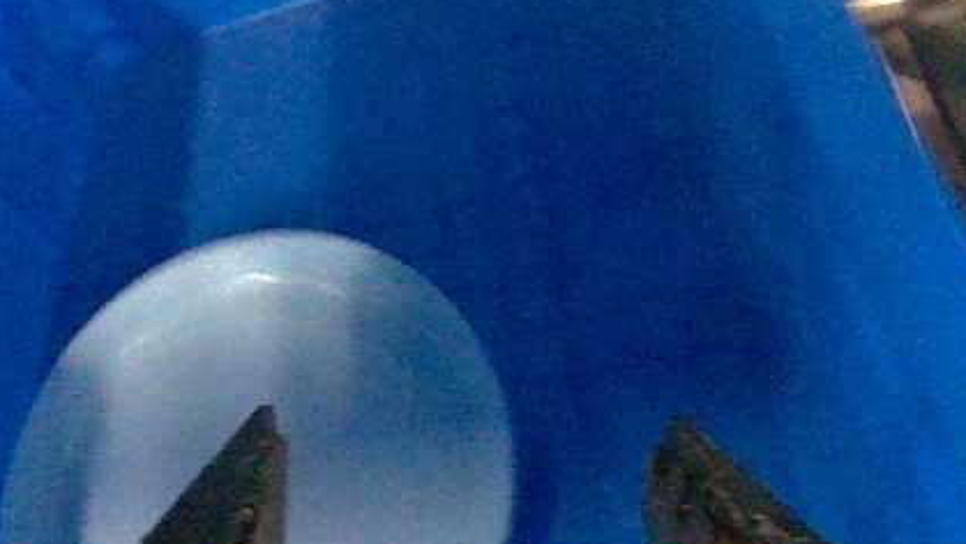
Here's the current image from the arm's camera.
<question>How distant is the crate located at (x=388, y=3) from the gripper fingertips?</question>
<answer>40 cm</answer>
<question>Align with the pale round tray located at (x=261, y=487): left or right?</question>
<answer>Left</answer>
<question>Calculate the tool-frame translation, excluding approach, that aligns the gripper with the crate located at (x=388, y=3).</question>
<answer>1 cm to the left; 7 cm down</answer>
